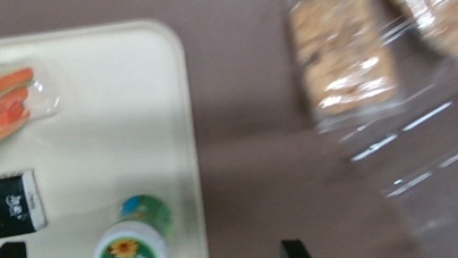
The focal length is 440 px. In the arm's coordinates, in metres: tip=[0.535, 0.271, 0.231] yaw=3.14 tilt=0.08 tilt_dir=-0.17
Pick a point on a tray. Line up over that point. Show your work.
Tray: pixel (118, 140)
Spot straight below the gripper: (196, 123)
Gap right in the image ≈ -0.071 m
Gap up in the image ≈ -0.015 m
Image right, in the arm's axes = (cos(yaw), sin(yaw)) = (cos(3.14), sin(3.14)) = (-1.000, 0.002)
Image up, in the arm's axes = (-sin(yaw), cos(yaw)) = (-0.002, -1.000)
Move = gap right × image right + gap up × image up = -0.071 × (-1.000, 0.002) + (-0.015) × (-0.002, -1.000) = (0.071, 0.015) m
New position = tip + move = (0.535, 0.271) + (0.071, 0.015) = (0.606, 0.286) m
Length of the move = √(0.071² + 0.015²) = 0.073 m
Already lined up (within 0.02 m)? 0.073 ≥ 0.02, so no
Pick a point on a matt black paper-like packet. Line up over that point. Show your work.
Matt black paper-like packet: pixel (0, 207)
Spot straight below the gripper: (196, 123)
Gap right in the image ≈ -0.171 m
Gap up in the image ≈ -0.067 m
Image right, in the arm's axes = (cos(yaw), sin(yaw)) = (cos(3.14), sin(3.14)) = (-1.000, 0.002)
Image up, in the arm's axes = (-sin(yaw), cos(yaw)) = (-0.002, -1.000)
Move = gap right × image right + gap up × image up = -0.171 × (-1.000, 0.002) + (-0.067) × (-0.002, -1.000) = (0.171, 0.067) m
New position = tip + move = (0.535, 0.271) + (0.171, 0.067) = (0.706, 0.338) m
Length of the move = √(0.171² + 0.067²) = 0.184 m
Already lined up (within 0.02 m)? 0.184 ≥ 0.02, so no
